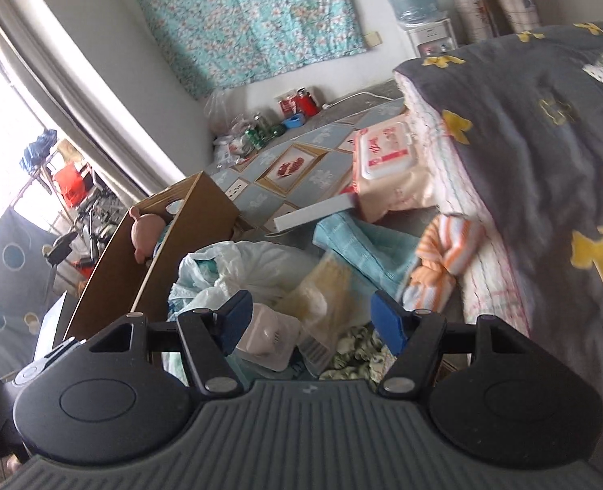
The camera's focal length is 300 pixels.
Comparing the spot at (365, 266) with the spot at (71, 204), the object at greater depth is the spot at (71, 204).
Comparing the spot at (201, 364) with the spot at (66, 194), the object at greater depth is the spot at (66, 194).
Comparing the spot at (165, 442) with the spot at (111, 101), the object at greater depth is the spot at (111, 101).
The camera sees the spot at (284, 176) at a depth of 605 millimetres.
